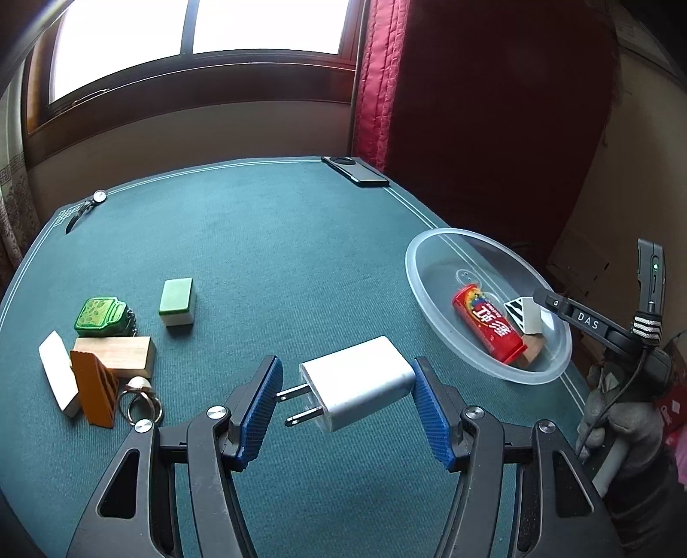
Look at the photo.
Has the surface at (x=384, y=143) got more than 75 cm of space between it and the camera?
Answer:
no
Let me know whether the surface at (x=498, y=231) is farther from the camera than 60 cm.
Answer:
yes
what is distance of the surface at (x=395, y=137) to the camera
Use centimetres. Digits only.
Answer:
50.2
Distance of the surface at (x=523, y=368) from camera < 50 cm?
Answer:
yes
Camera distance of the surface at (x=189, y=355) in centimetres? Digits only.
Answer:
18.1
